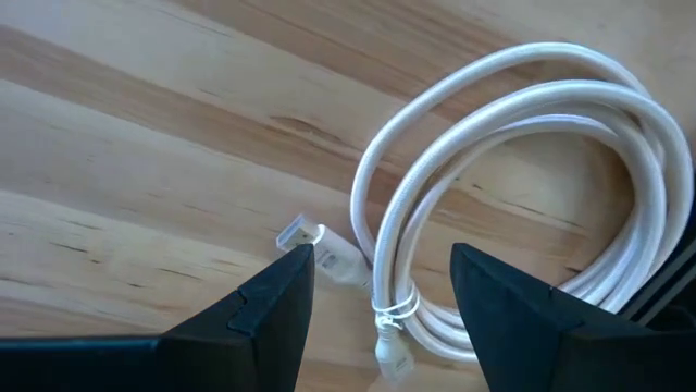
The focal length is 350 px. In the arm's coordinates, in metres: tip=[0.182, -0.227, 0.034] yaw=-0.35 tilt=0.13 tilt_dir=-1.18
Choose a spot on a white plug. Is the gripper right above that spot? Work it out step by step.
White plug: pixel (339, 259)
Where the gripper would land: (369, 187)
Gap right in the picture ≈ -0.014 m
Gap up in the picture ≈ -0.034 m
Picture right, in the arm's axes = (cos(yaw), sin(yaw)) = (cos(-0.35), sin(-0.35)) = (0.939, -0.343)
Picture up, in the arm's axes = (-sin(yaw), cos(yaw)) = (0.343, 0.939)
Move = gap right × picture right + gap up × picture up = -0.014 × (0.939, -0.343) + (-0.034) × (0.343, 0.939) = (-0.025, -0.027) m
Target = tip + move = (0.182, -0.227) + (-0.025, -0.027) = (0.157, -0.254) m
Distance to move = √((-0.025)² + (-0.027)²) = 0.037 m
Lined up (within 0.02 m)? 0.037 ≥ 0.02, so no
